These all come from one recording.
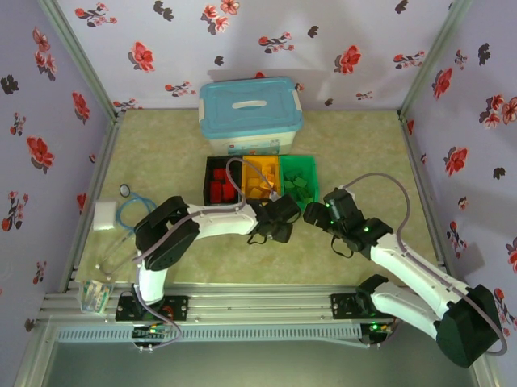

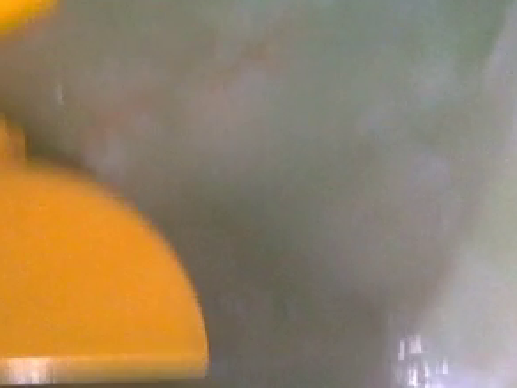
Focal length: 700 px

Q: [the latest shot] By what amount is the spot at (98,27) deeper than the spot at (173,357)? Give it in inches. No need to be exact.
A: 1 inch.
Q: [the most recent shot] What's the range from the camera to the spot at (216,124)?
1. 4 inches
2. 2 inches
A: 1
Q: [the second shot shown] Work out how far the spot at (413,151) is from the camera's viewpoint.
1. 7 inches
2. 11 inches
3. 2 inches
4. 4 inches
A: 4
